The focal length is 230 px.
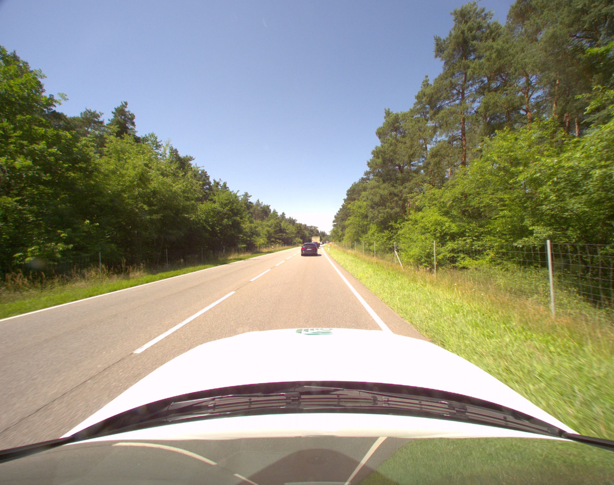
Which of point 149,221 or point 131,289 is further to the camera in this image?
point 149,221

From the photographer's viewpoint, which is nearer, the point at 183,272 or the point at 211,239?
the point at 183,272

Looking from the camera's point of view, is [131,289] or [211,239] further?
[211,239]

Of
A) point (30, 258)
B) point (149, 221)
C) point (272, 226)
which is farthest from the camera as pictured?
point (272, 226)

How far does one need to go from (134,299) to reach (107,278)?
220 inches

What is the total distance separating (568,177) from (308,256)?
20206 millimetres

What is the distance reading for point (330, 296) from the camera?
21.1 ft

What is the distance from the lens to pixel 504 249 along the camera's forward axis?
11.9 meters

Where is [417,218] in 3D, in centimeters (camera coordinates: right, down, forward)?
(911, -188, 1974)

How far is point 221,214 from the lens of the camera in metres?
29.8

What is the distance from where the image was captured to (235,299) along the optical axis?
624cm

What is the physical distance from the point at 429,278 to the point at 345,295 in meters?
3.21

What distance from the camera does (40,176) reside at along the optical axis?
435 inches

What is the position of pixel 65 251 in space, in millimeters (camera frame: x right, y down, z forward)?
(-11441, 457, 10711)

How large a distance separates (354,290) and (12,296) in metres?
10.3

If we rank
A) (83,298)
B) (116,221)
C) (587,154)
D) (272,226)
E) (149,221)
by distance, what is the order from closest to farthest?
(587,154) → (83,298) → (116,221) → (149,221) → (272,226)

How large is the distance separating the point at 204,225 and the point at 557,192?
26223 millimetres

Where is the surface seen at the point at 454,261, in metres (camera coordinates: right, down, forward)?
(10.35, 1.45, 16.58)

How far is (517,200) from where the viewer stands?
11.3 metres

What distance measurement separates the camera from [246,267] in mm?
14760

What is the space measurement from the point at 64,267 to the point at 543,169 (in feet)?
63.3

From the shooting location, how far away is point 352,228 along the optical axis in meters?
40.3

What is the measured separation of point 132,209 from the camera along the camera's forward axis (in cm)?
1569
